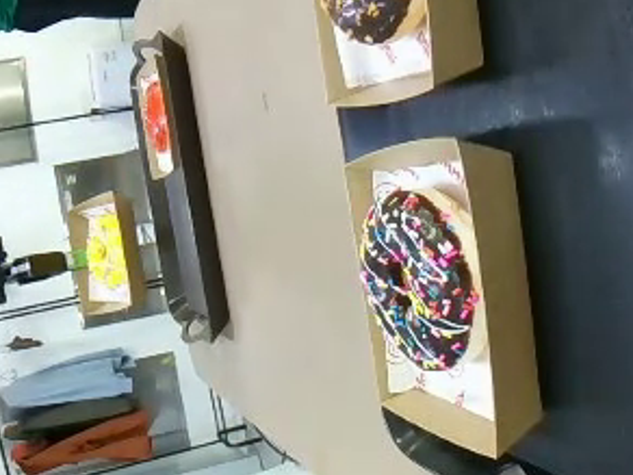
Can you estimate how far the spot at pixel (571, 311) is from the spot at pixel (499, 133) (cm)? 8.7 centimeters.
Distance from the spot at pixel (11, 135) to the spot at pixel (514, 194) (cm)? 426.2 centimeters.
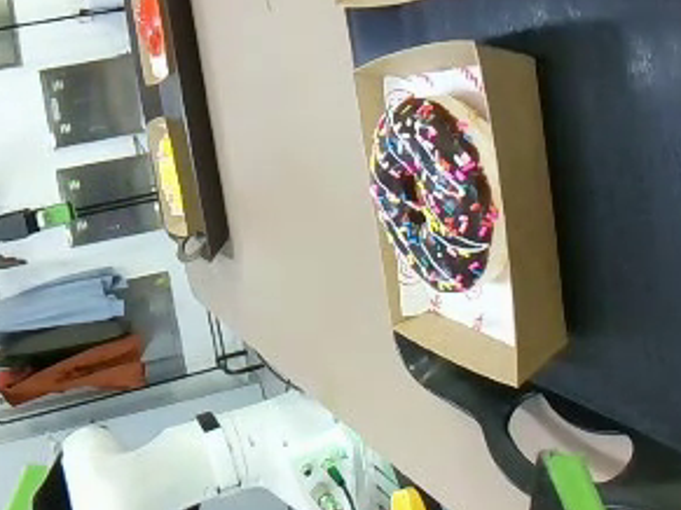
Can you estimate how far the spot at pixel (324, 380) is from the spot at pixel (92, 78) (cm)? 388.8 centimeters.
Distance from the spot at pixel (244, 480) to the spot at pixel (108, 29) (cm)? 363.9 centimeters.
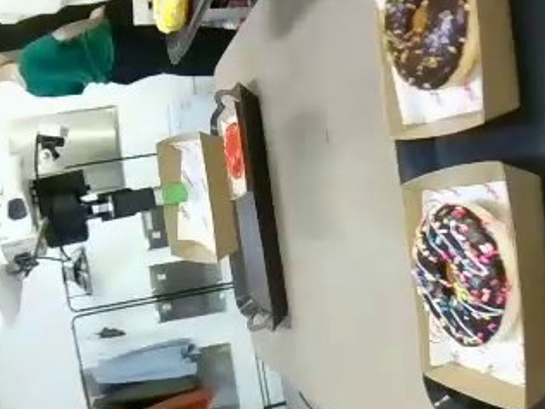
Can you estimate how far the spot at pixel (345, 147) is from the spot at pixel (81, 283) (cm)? 393.1 centimeters.
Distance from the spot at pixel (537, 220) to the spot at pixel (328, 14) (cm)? 37.2 centimeters.
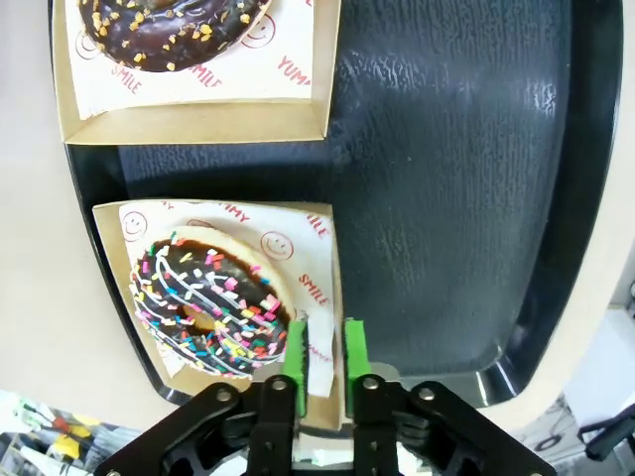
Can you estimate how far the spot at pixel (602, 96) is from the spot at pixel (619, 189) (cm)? 8.2 centimeters.
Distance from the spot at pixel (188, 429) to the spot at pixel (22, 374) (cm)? 40.6 centimeters.
